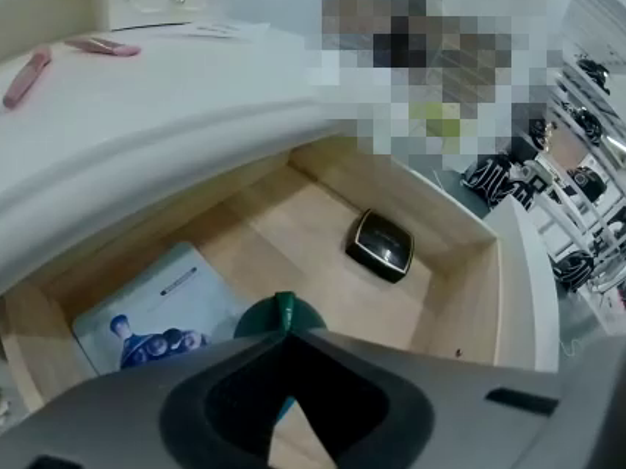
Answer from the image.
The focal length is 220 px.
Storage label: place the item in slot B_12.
(1) what is distance of the blue printed packet at (x=149, y=315) to the camera
Solution: 14cm
(2) Please work out how wide the black square case at (x=379, y=246) is.
Solution: 7cm
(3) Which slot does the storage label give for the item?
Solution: Slot B_12
(4) Compute the depth of the black square case at (x=379, y=246) in camera coordinates.
Solution: 21cm
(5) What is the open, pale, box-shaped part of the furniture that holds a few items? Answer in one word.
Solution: Drawer
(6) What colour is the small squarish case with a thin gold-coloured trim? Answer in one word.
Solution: Black
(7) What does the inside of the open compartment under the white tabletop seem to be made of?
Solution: It seems to be made of light-coloured wood.
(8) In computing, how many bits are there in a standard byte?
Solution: Eight bits
